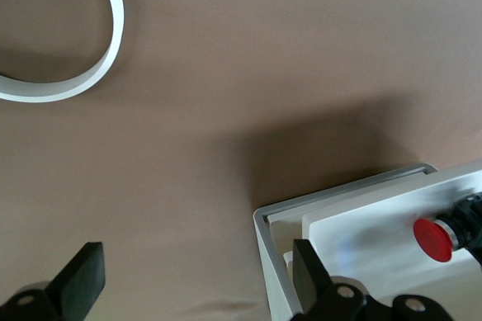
Input: Robot, is the red cap under 20in from your finger tips? True or false?
Output: true
